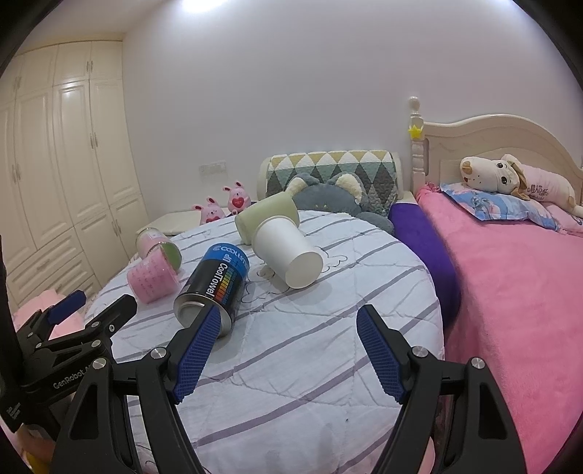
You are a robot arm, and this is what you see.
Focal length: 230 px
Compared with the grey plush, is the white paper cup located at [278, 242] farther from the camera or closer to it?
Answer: closer
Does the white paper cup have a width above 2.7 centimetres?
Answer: yes
